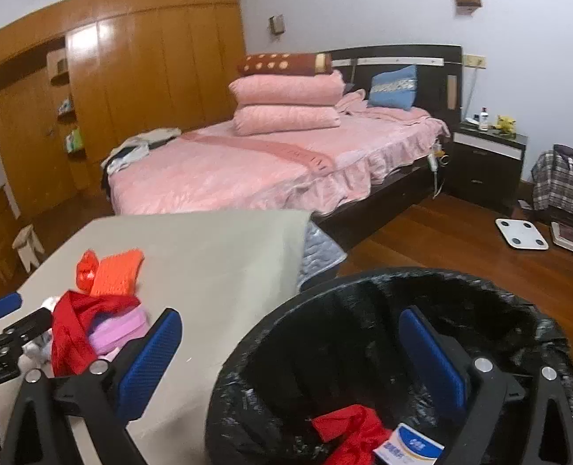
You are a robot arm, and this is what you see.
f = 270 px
> What is the depth value of the red rag seen at 350,436 in cm? Leave out the unit.
25.3
> Looking at this photo, what's the depth of the black-lined bin seen at 511,306 in cm? Leave out the unit.
21.1
> For this image, determine the depth of the spot at pixel 507,201. (in cm) Leave out the unit.
122.9
> how far away is the spot at pixel 348,247 from the black-lined bin seen at 511,306
(in cm) Leave out the unit.
97.1
> I'm trying to tell which is farther from the camera, the spot at pixel 207,158 or the spot at pixel 72,146.
spot at pixel 72,146
